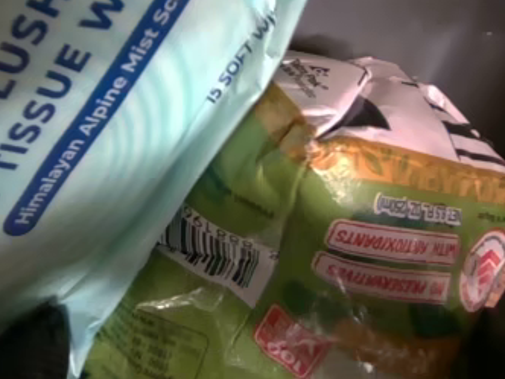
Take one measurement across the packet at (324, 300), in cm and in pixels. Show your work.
Real size ≈ 5.2 cm
Edges: (173, 221), (449, 366)
Apparent size = sqrt((449 - 173)^2 + (366 - 221)^2) = 312 px
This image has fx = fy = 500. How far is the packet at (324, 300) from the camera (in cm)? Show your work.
Distance from the camera = focal length * real size / apparent size = 500 * 5.2 / 312 = 8.3 cm
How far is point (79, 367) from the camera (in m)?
0.094
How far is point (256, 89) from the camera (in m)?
0.082
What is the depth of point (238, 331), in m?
0.080
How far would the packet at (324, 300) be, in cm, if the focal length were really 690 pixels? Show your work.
Distance from the camera = focal length * real size / apparent size = 690 * 5.2 / 312 = 11.5 cm
